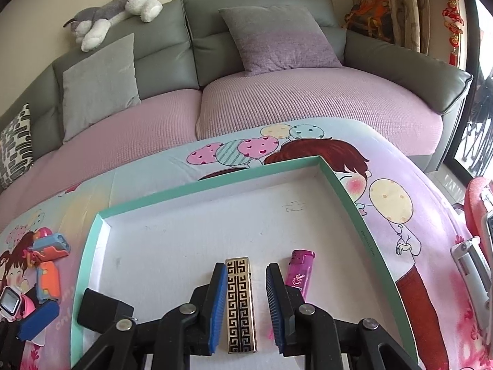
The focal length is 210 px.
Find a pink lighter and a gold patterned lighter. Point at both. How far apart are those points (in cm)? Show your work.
Pink lighter: at (300, 272), depth ≈ 16.6 cm
Gold patterned lighter: at (241, 303), depth ≈ 15.3 cm
Difference in the image plane ≈ 5.3 cm
Depth difference = 16.6 − 15.3 = 1.3 cm
Distance = √(difference in the image plane² + depth difference²) = √(5.3² + 1.3²) = 5.5 cm
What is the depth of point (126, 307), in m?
0.163
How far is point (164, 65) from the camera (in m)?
0.696
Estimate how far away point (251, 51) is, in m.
0.599
